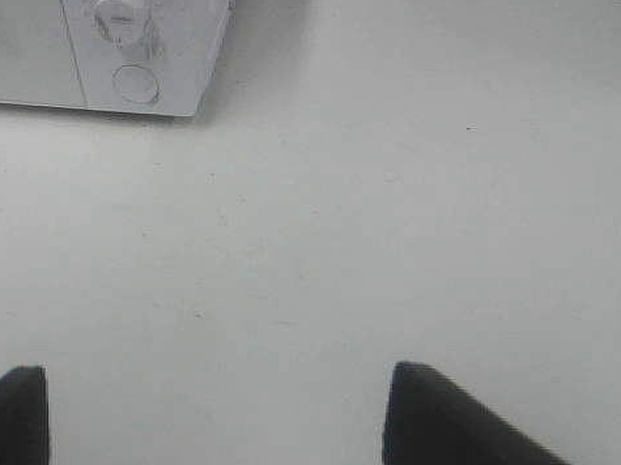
Q1. What is the round button's position relative to the fingertips, in the tool frame? (Unit: cm)
A1. You'd move 5.4 centimeters to the left, 0.6 centimeters up and 42.5 centimeters forward.

Q2. Compute the distance along the gripper's forward axis from the finger tips to the knob. (Unit: cm)
A2. Estimated 37.8 centimeters.

Q3. Would lining up on the knob mean heading right? (yes/no)
A3. No.

